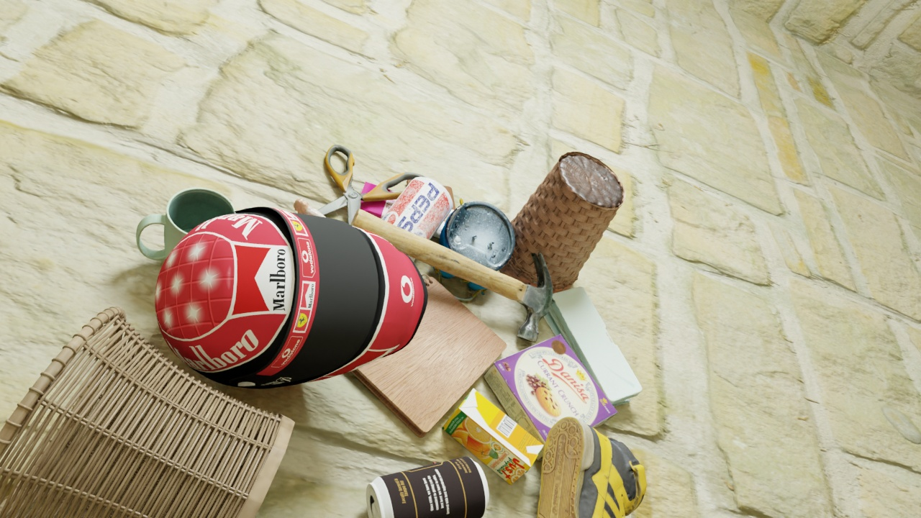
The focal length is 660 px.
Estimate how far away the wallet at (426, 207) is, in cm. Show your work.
Endpoints: (438, 182), (405, 230)
True size ≈ 10.0 cm
Size in pixels = √((438 − 405)² + (230 − 182)²) = 58 px
Distance = focal length × true size / size in pixels = 660 × 10.0 / 58 = 113.8 cm
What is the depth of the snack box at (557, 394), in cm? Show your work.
Endpoints: (538, 342), (593, 426)
True size ≈ 14.4 cm
Size in pixels = √((593 − 538)² + (426 − 342)²) = 100 px
Distance = focal length × true size / size in pixels = 660 × 14.4 / 100 = 95.0 cm
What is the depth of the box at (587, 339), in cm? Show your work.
Endpoints: (558, 292), (625, 402)
True size ≈ 20.3 cm
Size in pixels = √((625 − 558)² + (402 − 292)²) = 129 px
Distance = focal length × true size / size in pixels = 660 × 20.3 / 129 = 103.9 cm
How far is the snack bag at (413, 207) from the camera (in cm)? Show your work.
Endpoints: (386, 202), (440, 232)
True size ≈ 10.2 cm
Size in pixels = √((440 − 386)² + (232 − 202)²) = 62 px
Distance = focal length × true size / size in pixels = 660 × 10.2 / 62 = 108.6 cm
